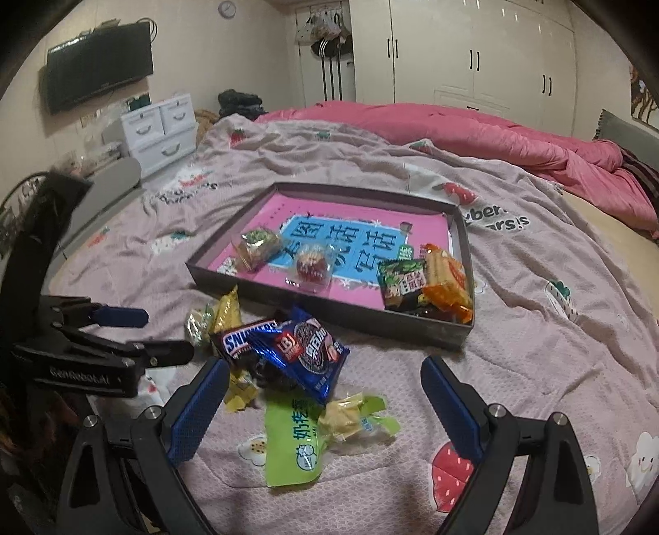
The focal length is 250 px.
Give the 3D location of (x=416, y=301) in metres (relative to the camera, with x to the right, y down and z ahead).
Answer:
(0.080, 0.012, 0.215)

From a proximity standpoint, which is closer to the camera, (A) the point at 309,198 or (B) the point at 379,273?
(B) the point at 379,273

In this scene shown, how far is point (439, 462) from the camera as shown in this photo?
0.128m

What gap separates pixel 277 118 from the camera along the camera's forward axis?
83.0cm

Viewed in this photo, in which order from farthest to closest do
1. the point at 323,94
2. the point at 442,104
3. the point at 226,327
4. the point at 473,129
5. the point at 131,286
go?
the point at 323,94 → the point at 442,104 → the point at 473,129 → the point at 131,286 → the point at 226,327

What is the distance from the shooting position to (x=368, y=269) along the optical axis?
278 mm

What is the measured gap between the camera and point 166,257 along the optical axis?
0.316 m

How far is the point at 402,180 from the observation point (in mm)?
427

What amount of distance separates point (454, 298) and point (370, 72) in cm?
270.8

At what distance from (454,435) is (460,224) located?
298 millimetres

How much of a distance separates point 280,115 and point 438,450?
111.6 centimetres

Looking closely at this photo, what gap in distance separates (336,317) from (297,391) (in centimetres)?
7.4

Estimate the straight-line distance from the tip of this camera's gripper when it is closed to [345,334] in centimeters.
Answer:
9.8

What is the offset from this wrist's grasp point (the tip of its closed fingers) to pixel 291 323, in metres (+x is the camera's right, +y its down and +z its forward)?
(-0.027, -0.010, 0.054)

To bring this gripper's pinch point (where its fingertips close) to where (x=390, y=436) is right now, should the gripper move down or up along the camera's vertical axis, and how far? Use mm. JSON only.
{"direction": "down", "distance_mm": 63}

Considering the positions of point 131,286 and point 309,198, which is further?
point 309,198

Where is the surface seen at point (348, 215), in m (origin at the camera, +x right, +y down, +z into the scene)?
(0.032, -0.106, 0.361)

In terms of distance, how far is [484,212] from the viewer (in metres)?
0.328

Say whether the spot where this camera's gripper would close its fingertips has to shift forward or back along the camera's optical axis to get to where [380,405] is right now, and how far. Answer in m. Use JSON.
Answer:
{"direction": "forward", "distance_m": 0.026}

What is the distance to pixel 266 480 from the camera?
0.125 metres

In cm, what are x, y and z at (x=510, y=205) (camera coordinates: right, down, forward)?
(33.3, -14.8, 35.0)

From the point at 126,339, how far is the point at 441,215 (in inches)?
17.60

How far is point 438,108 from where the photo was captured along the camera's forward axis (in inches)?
39.46

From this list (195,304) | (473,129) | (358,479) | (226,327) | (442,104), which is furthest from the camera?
(442,104)

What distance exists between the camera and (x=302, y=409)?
0.169 metres

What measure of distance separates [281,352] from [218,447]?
3.73 inches

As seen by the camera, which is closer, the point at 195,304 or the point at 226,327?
the point at 226,327
